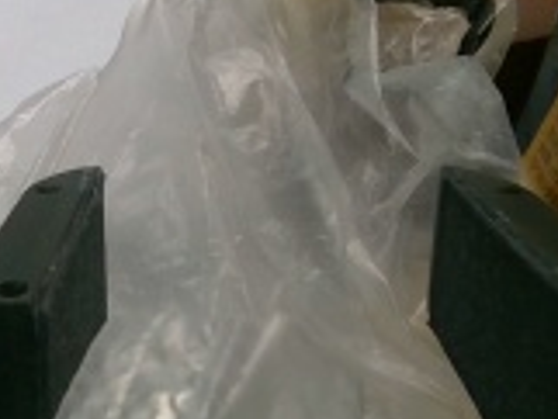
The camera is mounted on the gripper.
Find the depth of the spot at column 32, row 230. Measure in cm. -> 8.6cm
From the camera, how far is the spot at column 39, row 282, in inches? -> 2.9in
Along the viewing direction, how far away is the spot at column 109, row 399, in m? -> 0.131m
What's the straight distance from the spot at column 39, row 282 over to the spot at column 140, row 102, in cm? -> 12.5cm
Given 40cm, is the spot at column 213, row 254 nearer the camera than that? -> Yes
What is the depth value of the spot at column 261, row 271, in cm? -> 16.0cm
